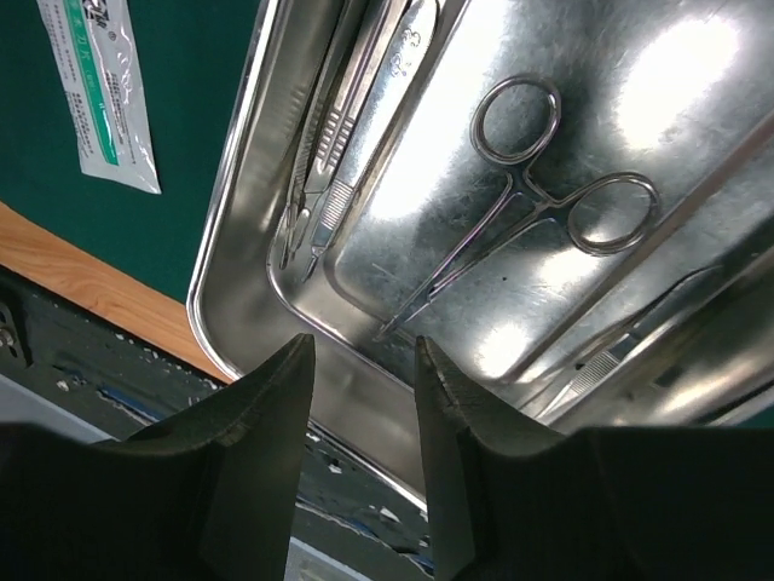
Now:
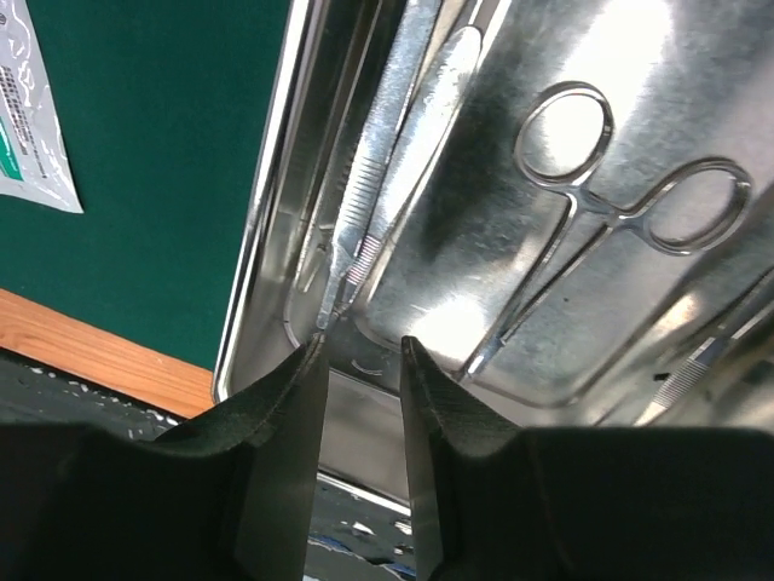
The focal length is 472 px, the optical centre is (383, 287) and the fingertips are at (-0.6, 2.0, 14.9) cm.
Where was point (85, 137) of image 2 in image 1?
[166, 128]
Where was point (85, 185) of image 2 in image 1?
[163, 169]
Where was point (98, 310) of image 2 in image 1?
[167, 279]
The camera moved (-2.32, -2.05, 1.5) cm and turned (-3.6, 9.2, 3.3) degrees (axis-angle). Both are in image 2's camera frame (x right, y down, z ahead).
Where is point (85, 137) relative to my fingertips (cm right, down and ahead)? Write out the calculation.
Match in image 1: (166, 128)
Lens distortion: small
Without the rotation = (166, 128) rotated by (3.6, -9.2, -3.3) degrees = (48, 93)
Parallax in y = 93 - 137 = -44 px
Pixels from centre = 93 - 287 = -194 px
Depth = (focal length * move down - pixels from centre * move ahead) / parallax = (472 * (-2.05) - (-194) * 1.5) / (-44) = (-967.6 - (-291)) / (-44) = -676.6 / (-44) = 15.4 cm
Right of the camera ~ -9.9 cm
Down from the camera ~ -5.0 cm
From the fingertips = (right, down, depth) - fingertips = (-9.9, -5.0, 15.4) - (-0.6, 2.0, 14.9) = (-9.3, -7.0, 0.5) cm
Between the fingers? no
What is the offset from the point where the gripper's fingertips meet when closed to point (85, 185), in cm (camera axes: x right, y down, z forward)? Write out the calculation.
Match in image 1: (163, 169)
Lens distortion: small
Without the rotation = (163, 169) rotated by (3.6, -9.2, -3.3) degrees = (49, 140)
Parallax in y = 140 - 185 = -45 px
Pixels from centre = 140 - 287 = -147 px
Depth = (focal length * move down - pixels from centre * move ahead) / parallax = (472 * (-2.05) - (-147) * 1.5) / (-45) = (-967.6 - (-220.5)) / (-45) = -747.1 / (-45) = 16.6 cm
Right of the camera = (x - centre x) * depth / focal length = (85 - 383) * 16.6 / 472 = -10.5 cm
Down from the camera = (y - centre y) * depth / focal length = (185 - 287) * 16.6 / 472 = -3.6 cm
From the fingertips = (right, down, depth) - fingertips = (-10.5, -3.6, 16.6) - (-0.6, 2.0, 14.9) = (-9.9, -5.6, 1.7) cm
Between the fingers? no
